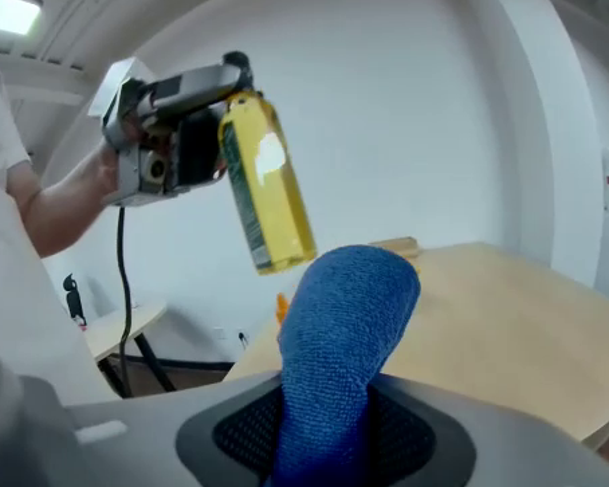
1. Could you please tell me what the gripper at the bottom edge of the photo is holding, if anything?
The gripper is holding a blue cloth.
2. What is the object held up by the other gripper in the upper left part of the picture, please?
A yellow bottle
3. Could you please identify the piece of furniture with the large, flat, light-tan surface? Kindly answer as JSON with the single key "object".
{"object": "table"}
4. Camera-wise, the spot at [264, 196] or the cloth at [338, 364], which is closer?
Closer: the cloth
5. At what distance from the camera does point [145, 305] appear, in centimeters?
117.2 cm from the camera.
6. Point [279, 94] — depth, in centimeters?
93.3 cm.
